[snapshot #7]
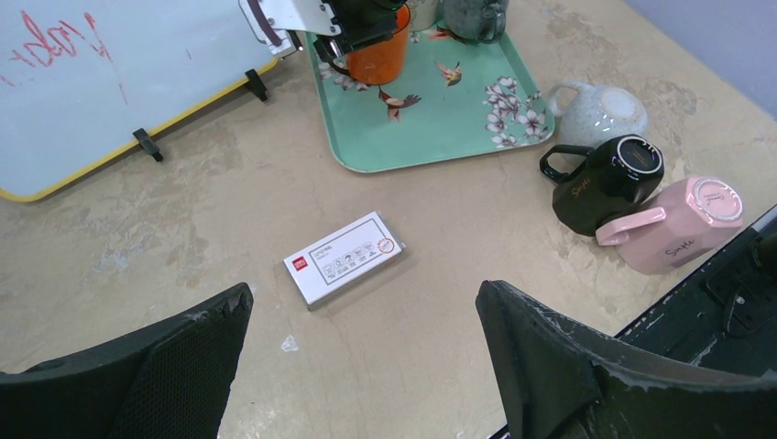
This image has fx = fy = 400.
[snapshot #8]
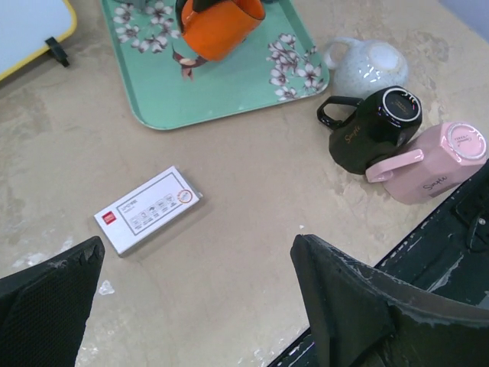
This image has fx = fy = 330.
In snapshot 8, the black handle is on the right.
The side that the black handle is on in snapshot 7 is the right.
